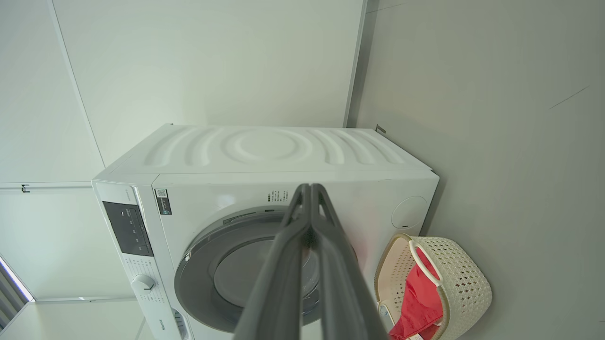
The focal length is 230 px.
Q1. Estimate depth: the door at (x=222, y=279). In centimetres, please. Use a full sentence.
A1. The range from the camera to the door at (x=222, y=279) is 65.5 centimetres.

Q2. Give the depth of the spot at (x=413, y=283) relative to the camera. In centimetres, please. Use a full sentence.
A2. The distance from the camera to the spot at (x=413, y=283) is 56.1 centimetres.

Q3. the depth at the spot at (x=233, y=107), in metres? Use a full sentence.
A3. The camera sees the spot at (x=233, y=107) at a depth of 1.057 metres.

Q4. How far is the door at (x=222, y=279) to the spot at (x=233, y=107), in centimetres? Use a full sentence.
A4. The real-world distance between the door at (x=222, y=279) and the spot at (x=233, y=107) is approximately 75.7 centimetres.

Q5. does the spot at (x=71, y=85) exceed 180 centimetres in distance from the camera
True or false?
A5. False.

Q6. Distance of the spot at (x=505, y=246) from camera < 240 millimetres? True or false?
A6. False.

